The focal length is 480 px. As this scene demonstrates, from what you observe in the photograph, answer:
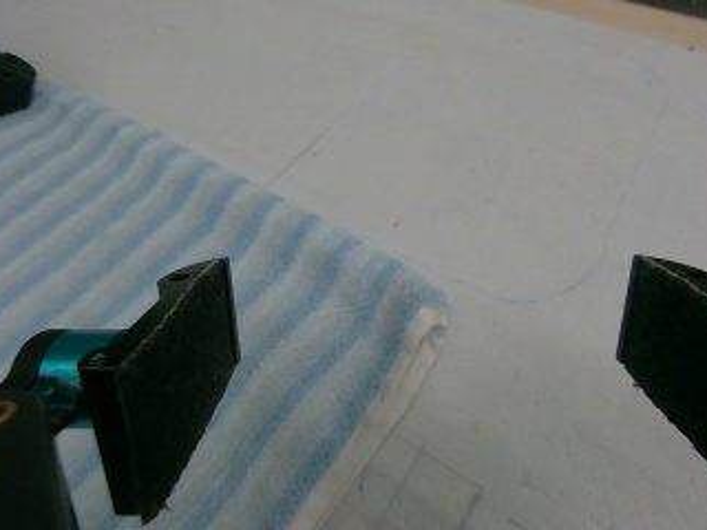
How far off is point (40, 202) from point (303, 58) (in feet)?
0.488

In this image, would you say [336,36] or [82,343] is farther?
[336,36]

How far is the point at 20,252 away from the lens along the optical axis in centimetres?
19.8

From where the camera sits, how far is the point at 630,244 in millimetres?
181

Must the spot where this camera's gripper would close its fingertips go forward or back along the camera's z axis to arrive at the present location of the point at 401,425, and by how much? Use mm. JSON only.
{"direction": "forward", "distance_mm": 36}

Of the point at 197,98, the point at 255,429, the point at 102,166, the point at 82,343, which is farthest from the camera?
the point at 197,98

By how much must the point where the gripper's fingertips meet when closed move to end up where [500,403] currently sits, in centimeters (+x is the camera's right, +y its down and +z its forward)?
(3.2, 3.5, 3.7)

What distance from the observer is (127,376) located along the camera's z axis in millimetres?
66

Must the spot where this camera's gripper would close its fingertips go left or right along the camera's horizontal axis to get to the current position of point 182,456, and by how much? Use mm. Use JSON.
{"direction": "left", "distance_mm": 42}

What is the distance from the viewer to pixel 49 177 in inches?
8.77

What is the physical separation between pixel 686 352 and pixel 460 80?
0.200 m

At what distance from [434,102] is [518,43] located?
0.074m

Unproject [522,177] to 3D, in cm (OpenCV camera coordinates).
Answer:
(7.3, -3.8, 20.4)

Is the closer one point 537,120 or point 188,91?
point 537,120

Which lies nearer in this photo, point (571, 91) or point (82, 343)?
point (82, 343)

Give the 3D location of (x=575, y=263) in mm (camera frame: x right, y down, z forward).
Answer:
(84, 0, 177)

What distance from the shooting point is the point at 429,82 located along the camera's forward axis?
247 mm

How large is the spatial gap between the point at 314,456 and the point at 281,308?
5.4cm

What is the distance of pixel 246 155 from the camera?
0.223 m

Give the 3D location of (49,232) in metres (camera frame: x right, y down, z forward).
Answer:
(-0.125, -0.013, 0.202)

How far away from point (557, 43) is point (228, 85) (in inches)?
7.20

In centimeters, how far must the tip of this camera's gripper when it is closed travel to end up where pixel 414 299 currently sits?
6.1

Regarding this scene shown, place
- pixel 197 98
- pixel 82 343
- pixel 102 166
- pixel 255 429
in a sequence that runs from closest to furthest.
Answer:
pixel 82 343
pixel 255 429
pixel 102 166
pixel 197 98

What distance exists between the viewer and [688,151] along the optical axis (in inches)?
8.18

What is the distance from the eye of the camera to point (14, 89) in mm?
245

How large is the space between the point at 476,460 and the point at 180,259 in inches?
5.11

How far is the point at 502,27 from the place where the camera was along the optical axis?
0.274m
